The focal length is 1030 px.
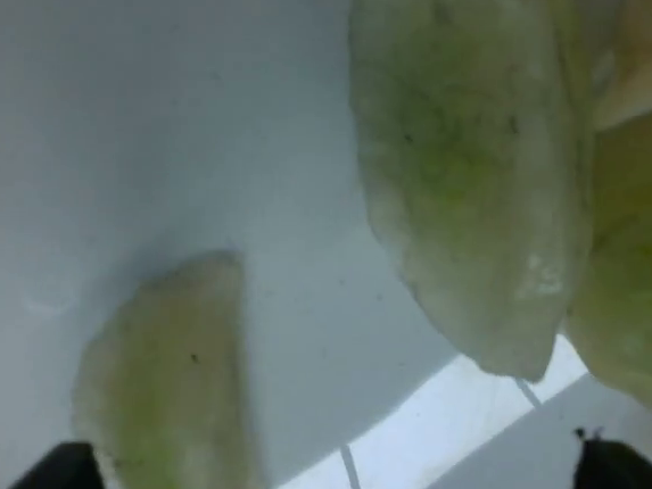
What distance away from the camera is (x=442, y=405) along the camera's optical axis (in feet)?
0.517

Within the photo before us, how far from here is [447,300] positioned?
0.452 ft

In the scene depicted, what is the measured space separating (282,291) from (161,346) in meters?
0.018

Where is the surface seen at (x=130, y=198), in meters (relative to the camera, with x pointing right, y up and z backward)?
(-0.025, 0.006, -0.133)

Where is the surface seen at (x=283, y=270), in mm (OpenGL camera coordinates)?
(-6, -4, -142)

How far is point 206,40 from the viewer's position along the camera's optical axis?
12.7cm

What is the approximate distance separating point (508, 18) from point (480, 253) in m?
0.030

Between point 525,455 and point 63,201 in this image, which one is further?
point 525,455

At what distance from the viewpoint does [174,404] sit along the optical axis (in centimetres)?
14.0

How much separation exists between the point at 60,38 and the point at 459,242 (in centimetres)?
5.5

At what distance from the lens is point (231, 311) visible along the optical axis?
0.141m

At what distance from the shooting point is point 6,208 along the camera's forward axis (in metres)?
0.130

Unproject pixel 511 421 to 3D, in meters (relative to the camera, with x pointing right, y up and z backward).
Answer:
(0.029, -0.028, -0.161)

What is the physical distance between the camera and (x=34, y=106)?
0.411 ft

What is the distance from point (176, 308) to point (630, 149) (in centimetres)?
6.5

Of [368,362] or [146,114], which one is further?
[368,362]

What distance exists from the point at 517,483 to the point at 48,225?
85 millimetres

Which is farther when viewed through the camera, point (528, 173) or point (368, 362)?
point (368, 362)

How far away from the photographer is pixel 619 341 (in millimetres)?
145

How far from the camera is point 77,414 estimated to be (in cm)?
14.5

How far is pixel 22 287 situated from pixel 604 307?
80 millimetres
